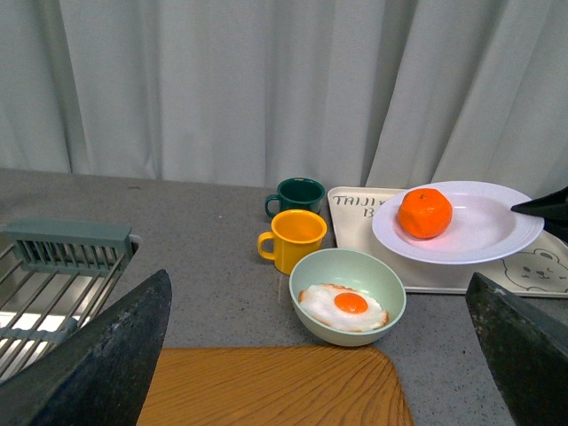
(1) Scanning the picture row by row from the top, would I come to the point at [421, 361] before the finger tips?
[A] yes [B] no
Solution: B
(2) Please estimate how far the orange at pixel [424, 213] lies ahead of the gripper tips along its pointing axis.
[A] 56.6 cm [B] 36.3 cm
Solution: B
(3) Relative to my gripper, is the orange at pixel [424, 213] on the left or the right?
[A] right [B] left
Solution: A
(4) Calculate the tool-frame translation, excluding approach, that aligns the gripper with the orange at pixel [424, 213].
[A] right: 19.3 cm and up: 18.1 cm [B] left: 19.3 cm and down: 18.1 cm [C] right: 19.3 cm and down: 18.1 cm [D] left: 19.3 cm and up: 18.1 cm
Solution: C
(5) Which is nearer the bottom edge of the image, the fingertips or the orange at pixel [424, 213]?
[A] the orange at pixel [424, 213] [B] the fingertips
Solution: B
